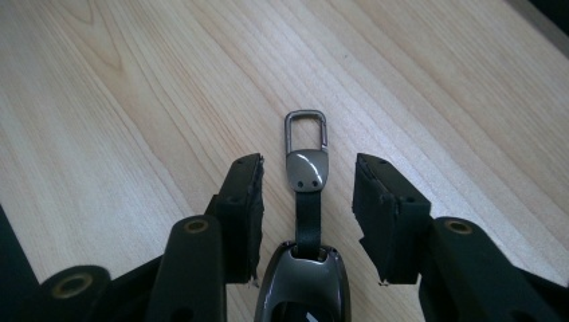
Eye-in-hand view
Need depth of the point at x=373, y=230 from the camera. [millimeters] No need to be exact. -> about 84 millimetres
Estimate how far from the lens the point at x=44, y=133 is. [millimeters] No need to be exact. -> about 169 millimetres
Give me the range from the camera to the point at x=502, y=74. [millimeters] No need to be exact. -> about 148 millimetres
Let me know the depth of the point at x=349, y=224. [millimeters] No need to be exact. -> about 142 millimetres
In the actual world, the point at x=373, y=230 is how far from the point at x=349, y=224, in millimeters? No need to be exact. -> about 59 millimetres
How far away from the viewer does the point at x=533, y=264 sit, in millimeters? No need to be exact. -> about 131 millimetres
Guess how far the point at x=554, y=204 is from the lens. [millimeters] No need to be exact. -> about 135 millimetres
